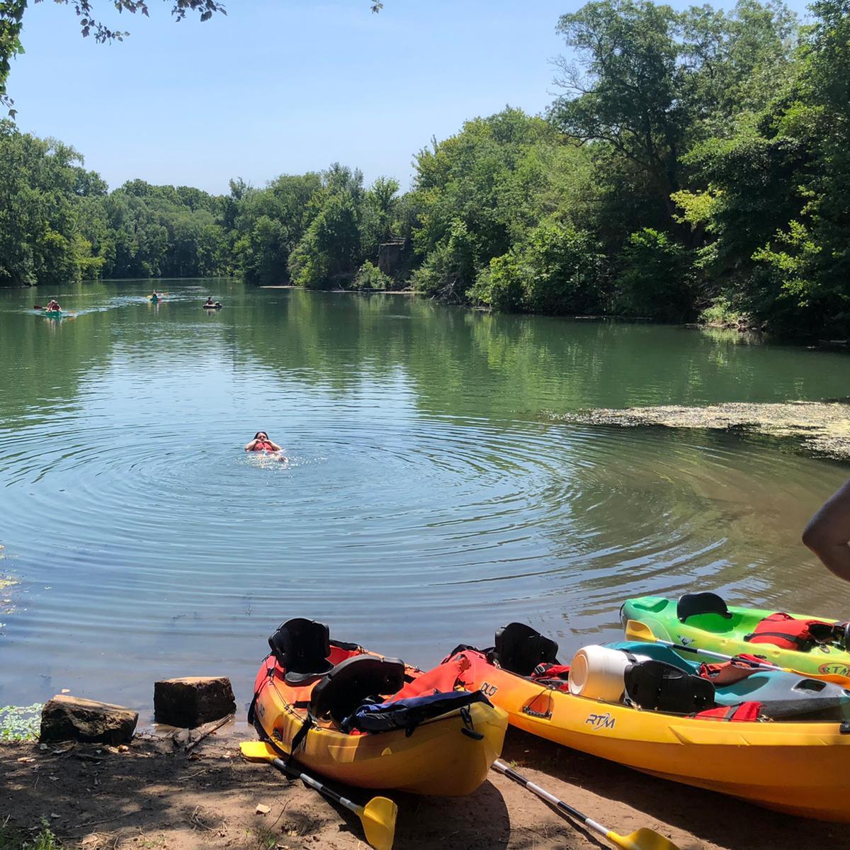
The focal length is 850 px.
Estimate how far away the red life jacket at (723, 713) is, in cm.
469.5
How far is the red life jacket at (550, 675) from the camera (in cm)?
577.3
